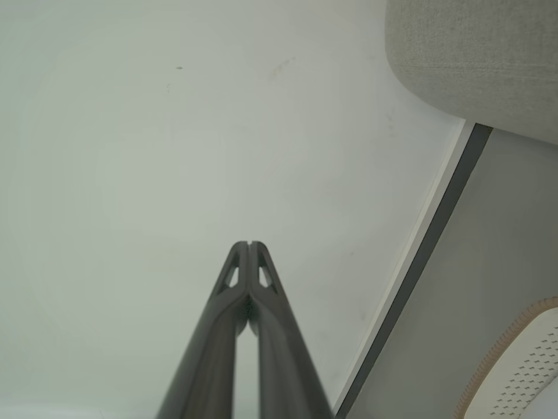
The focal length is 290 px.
When you look at this photo, can you tell me which of the two, the basket seen at x=538, y=361 or the seat seen at x=510, y=64, is positioned farther away from the camera that took it? Answer: The basket.
How far away from the viewer does the point at x=113, y=44 sit? Answer: 44.0 cm.
Estimate how far from the lens the point at x=34, y=353 is. Answer: 67.7 cm.
What's the camera's distance to the point at x=465, y=151? Answer: 60.5 cm.
Which one is closer to the lens, the point at x=472, y=280 or the point at x=18, y=390, in this image? Answer: The point at x=472, y=280.
Depth reading at the point at x=348, y=80? Answer: 52.1 cm.
How far is it from the basket seen at x=538, y=361 over to the point at x=34, y=353? Answer: 108.2 cm.
